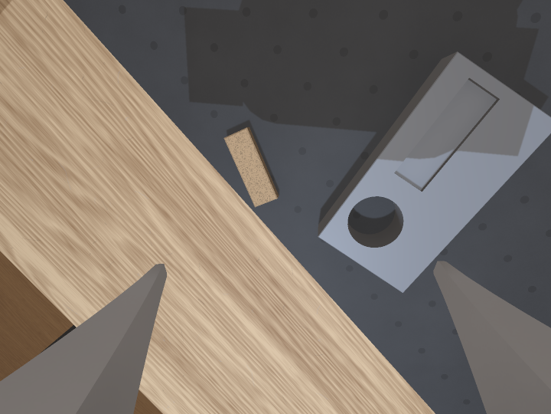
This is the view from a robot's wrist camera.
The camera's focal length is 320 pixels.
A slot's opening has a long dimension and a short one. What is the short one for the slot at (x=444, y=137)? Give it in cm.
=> 2.1
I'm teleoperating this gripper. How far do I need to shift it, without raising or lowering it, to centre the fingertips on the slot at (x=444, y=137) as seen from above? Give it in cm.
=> 9.0
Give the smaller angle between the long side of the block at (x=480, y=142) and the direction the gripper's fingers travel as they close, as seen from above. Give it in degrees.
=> 57
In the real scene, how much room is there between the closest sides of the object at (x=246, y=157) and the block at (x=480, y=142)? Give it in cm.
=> 3.6
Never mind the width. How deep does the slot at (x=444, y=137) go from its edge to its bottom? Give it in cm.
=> 0.3
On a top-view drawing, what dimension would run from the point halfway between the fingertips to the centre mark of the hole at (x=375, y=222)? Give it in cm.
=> 4.3
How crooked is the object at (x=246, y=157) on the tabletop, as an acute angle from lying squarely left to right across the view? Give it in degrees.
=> 67
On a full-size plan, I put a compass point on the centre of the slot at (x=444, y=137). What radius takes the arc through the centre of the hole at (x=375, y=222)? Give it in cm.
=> 6.4
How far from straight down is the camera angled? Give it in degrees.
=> 18
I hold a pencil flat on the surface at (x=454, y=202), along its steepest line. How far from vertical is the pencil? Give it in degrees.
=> 90
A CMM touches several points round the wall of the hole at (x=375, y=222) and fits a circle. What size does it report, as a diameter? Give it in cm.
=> 3.5
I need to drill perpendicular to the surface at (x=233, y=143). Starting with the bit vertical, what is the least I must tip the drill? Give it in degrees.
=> 0
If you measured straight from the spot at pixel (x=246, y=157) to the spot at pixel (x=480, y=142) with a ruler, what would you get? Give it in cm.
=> 14.3
